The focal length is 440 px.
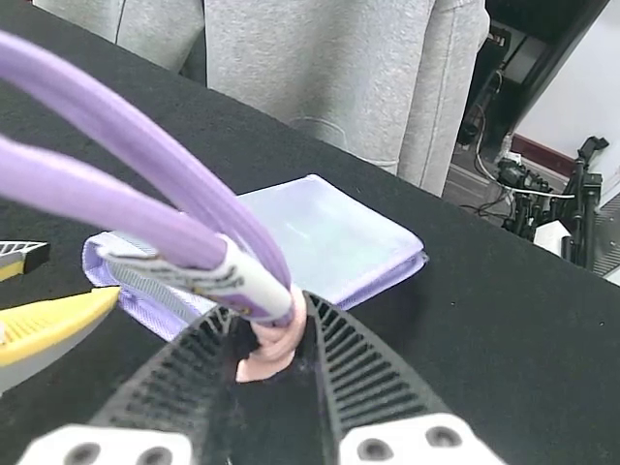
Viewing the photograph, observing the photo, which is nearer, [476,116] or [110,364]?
[110,364]

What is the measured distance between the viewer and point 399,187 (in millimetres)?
397

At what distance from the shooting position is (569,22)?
133.9cm

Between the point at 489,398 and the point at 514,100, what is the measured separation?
1506 mm

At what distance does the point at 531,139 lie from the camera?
5.404 feet

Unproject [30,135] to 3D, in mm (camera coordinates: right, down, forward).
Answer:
(-226, -77, 364)

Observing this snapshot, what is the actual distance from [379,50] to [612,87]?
4.196 ft

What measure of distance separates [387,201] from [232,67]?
33.8 cm

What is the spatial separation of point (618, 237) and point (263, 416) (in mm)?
1220

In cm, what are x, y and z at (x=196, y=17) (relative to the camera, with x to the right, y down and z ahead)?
(-14.4, -27.9, 58.6)

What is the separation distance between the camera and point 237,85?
62.3 centimetres

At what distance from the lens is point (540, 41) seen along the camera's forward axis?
1.431 meters

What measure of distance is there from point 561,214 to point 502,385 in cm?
106.0

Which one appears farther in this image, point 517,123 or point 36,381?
point 517,123

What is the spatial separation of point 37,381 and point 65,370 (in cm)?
1.6

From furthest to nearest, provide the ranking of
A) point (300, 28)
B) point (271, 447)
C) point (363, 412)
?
point (300, 28)
point (271, 447)
point (363, 412)

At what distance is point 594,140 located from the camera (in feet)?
4.843

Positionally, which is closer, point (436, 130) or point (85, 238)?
point (85, 238)

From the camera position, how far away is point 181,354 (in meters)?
0.099

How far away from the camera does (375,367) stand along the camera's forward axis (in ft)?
0.314

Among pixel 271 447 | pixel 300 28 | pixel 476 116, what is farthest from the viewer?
pixel 476 116

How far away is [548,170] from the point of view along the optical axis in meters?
1.609

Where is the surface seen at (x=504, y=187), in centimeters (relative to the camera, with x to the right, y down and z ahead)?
(62.2, -12.7, 137.6)
